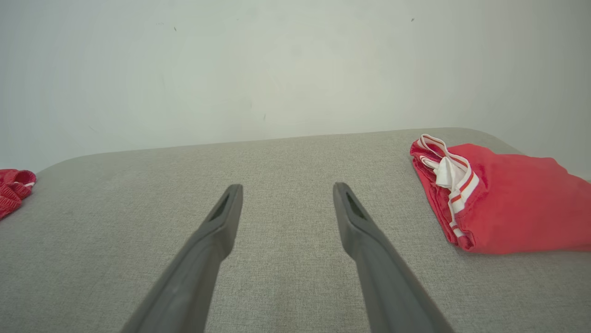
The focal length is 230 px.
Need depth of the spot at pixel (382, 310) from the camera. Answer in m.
0.06m.

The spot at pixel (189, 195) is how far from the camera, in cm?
33cm.

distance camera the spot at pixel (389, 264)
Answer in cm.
7cm.

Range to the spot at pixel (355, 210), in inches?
4in.

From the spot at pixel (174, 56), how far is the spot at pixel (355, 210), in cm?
69cm.

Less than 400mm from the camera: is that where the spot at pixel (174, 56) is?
No.

